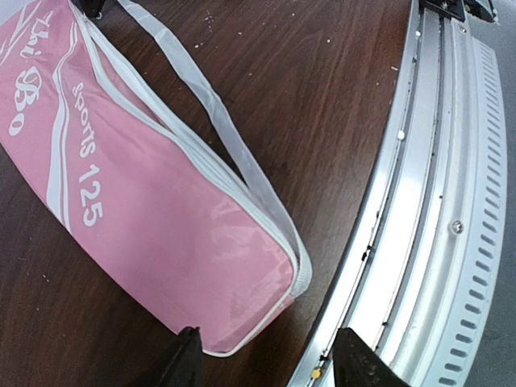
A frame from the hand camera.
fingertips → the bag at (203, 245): 8.2 cm
